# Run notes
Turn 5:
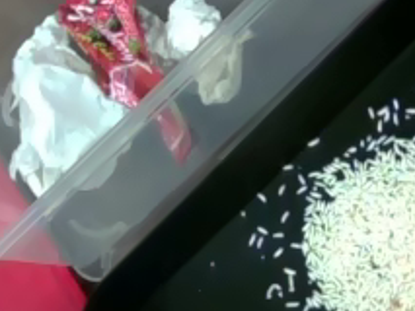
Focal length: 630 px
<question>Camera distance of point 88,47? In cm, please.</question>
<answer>38 centimeters.</answer>
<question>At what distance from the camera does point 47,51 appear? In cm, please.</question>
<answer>37 centimeters.</answer>
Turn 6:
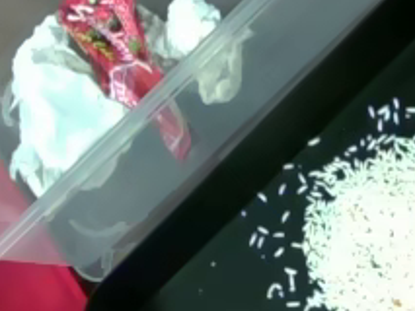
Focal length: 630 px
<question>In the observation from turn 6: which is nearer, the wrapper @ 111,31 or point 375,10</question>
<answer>Point 375,10.</answer>
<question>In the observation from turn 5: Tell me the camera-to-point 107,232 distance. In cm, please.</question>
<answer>35 centimeters.</answer>
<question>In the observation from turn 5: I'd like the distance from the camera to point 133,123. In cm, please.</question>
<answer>28 centimeters.</answer>
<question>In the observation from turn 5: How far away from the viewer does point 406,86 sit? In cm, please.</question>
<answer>33 centimeters.</answer>
